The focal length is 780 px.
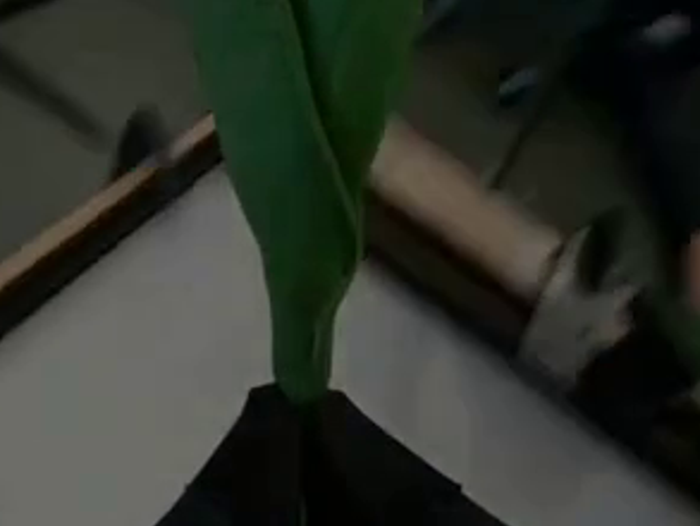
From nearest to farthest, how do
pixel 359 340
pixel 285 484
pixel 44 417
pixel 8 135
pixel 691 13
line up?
pixel 285 484
pixel 44 417
pixel 359 340
pixel 691 13
pixel 8 135

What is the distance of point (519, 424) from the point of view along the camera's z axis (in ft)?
1.963

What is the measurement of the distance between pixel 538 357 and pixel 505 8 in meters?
2.780

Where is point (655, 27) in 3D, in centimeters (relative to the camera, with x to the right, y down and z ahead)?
(23.9, -18.6, 66.4)

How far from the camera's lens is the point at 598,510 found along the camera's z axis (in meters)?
0.578

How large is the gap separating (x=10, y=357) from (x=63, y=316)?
0.153ft

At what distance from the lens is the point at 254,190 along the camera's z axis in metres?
0.096

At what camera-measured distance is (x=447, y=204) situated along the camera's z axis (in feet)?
2.387

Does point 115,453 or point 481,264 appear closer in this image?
point 115,453

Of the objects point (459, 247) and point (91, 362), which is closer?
point (91, 362)

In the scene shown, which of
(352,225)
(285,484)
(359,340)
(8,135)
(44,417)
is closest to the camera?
(285,484)

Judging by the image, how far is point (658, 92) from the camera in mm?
665

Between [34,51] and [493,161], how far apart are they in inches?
53.90

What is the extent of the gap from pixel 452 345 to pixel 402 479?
55.0cm

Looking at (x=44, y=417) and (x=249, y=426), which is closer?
(x=249, y=426)

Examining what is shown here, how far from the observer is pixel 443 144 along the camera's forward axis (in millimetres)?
2409

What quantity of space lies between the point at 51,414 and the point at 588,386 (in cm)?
40.8

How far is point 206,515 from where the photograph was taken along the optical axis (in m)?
0.067

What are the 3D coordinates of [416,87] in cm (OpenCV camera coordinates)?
(20.2, -56.1, 257.0)

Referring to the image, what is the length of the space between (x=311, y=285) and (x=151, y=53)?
85.31 inches

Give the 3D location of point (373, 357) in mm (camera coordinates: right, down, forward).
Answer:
(15, 70, 578)

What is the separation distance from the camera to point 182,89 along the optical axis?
2.072 meters

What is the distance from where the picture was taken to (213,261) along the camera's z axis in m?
0.569
